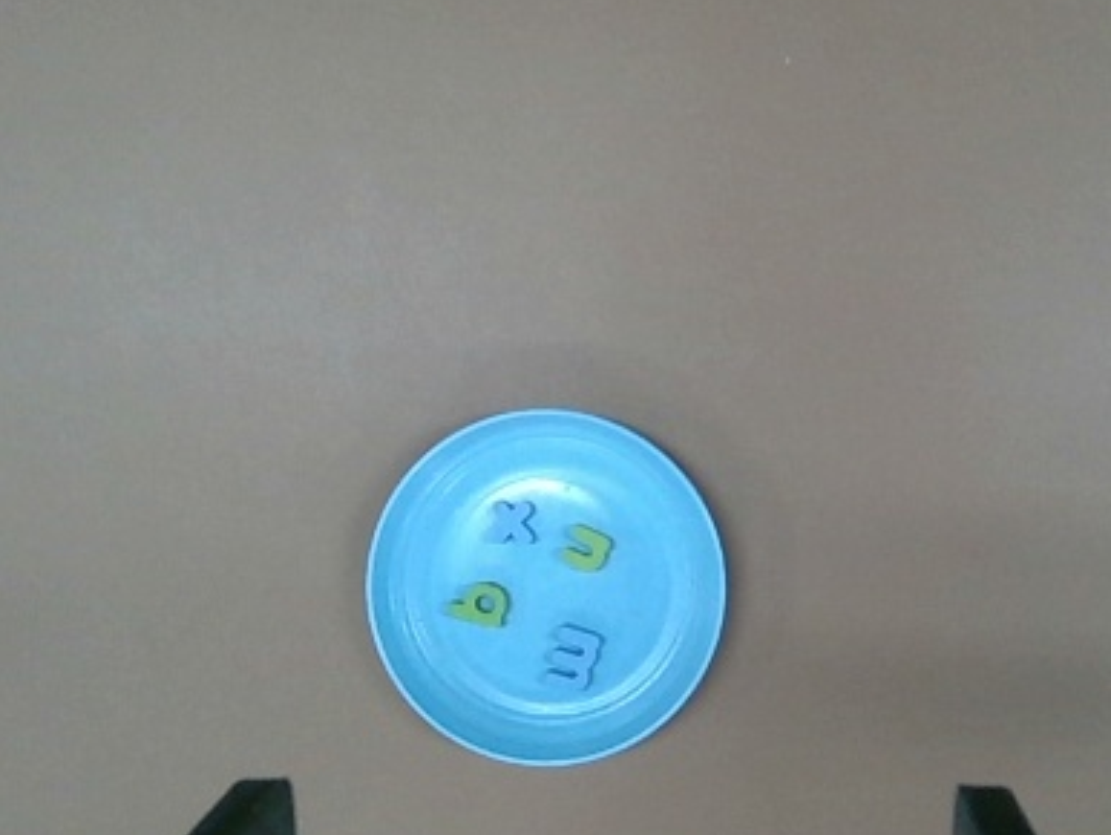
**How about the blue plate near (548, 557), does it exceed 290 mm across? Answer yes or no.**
No

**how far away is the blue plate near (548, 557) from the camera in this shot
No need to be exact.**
640 mm

